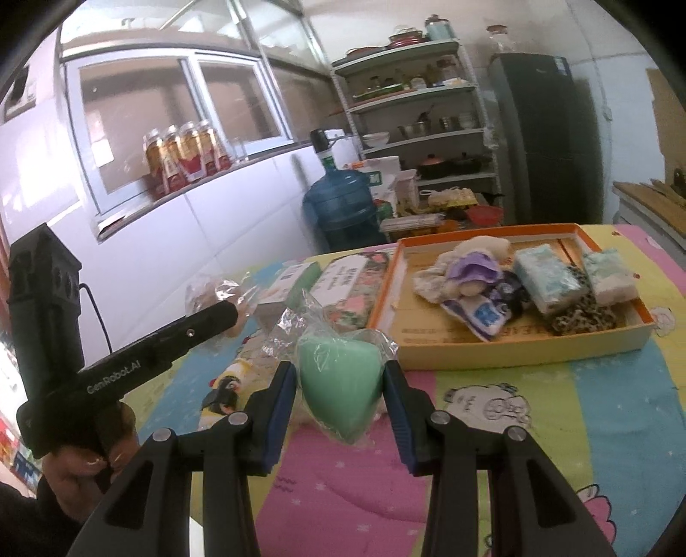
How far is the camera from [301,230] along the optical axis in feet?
3.30

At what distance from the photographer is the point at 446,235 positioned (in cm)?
36.2

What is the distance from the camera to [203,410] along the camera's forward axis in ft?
0.78

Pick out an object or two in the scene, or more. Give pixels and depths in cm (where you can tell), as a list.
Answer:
- small blue-and-white sachet [485,317]: 20.8 cm
- leopard-print cloth [579,317]
- flat floral-print packet [356,287]: 27.3 cm
- shallow orange-rimmed cardboard tray [515,347]: 17.2 cm

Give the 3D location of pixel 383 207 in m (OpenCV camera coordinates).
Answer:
(0.218, -0.461, 1.251)

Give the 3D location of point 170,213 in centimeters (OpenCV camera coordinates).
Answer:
(-39.5, -20.2, 50.0)

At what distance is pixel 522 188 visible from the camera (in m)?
1.44

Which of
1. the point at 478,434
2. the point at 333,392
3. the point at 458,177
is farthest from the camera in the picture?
the point at 458,177

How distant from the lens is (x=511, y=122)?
1.22 meters

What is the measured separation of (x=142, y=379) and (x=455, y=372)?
0.743 feet

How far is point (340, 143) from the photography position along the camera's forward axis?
148.8 cm

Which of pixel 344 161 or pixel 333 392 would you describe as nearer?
pixel 333 392

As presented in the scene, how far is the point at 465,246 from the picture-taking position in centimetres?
26.8

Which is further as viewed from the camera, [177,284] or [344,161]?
[344,161]

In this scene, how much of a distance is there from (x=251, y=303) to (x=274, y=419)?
121 millimetres

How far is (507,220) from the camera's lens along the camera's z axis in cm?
182.3

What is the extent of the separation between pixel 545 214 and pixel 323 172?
5.045ft

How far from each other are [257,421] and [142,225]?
568 millimetres
